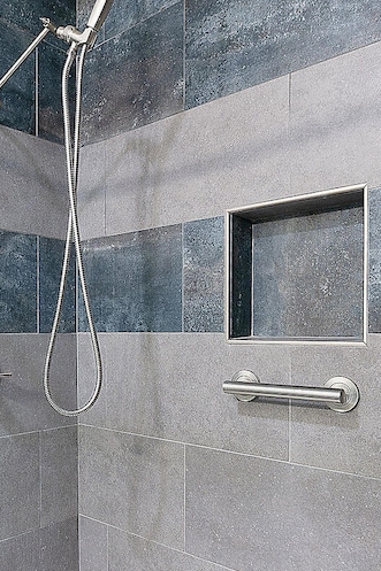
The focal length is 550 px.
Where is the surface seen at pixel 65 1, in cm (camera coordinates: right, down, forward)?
(-39, -86, 174)

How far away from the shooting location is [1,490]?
4.70 feet

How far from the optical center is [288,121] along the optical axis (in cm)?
131

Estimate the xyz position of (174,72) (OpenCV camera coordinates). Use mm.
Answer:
(-50, -558, 1531)

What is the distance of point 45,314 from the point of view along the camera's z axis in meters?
1.60

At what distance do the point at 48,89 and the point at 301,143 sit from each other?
32.0 inches

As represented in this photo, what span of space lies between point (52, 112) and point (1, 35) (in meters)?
0.24

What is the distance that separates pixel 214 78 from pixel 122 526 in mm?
1243

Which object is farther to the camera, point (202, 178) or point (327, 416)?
point (202, 178)

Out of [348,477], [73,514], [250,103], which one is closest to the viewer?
[348,477]

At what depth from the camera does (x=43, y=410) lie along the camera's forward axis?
5.15ft

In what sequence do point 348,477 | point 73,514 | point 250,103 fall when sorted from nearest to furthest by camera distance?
point 348,477, point 250,103, point 73,514

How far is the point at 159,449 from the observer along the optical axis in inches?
58.3

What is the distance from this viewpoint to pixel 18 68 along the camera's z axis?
5.12ft

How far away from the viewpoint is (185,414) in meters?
1.43

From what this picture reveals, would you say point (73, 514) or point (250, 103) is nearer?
point (250, 103)

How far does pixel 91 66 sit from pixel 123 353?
89 cm

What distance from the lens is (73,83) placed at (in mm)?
1747

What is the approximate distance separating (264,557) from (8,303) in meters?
0.92

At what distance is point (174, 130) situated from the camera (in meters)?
1.52

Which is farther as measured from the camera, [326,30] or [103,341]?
[103,341]

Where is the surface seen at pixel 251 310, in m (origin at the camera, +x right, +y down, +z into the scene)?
(0.15, 0.07, 1.43)

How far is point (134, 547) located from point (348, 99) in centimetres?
126
